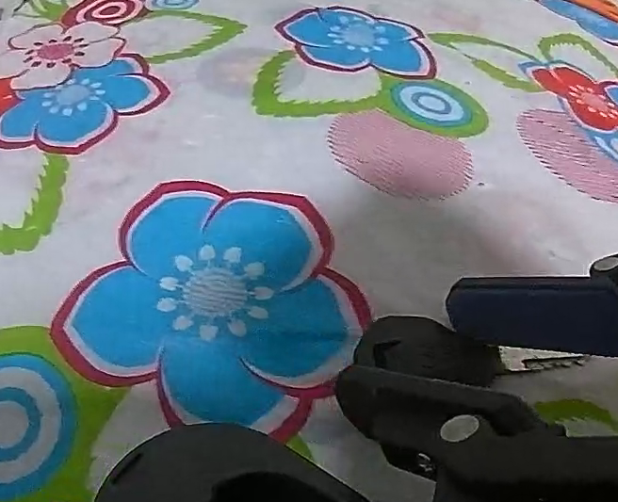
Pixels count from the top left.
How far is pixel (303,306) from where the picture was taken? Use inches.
6.3 in
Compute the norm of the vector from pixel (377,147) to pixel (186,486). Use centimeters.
14.5 cm
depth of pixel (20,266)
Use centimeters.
16.0 cm
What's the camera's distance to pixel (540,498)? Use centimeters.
7.2 cm
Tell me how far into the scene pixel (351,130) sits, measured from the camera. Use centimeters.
22.0 cm
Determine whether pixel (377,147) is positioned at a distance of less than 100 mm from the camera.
no
